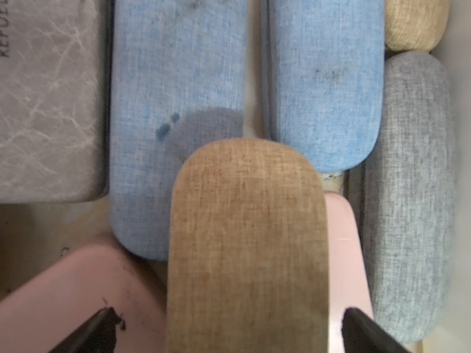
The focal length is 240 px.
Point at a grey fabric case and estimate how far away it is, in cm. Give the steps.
Location: (408, 169)
Opposite edges: (364, 195), (454, 199)
Size in pixels = √((454 − 364)² + (199 − 195)²) = 90 px
Actual size ≈ 5.2 cm
Depth = focal length × actual size ÷ size in pixels = 240 × 5.2 ÷ 90 = 13.9 cm
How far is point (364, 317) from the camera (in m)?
0.09
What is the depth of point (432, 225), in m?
0.13
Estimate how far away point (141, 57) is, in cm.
9.5
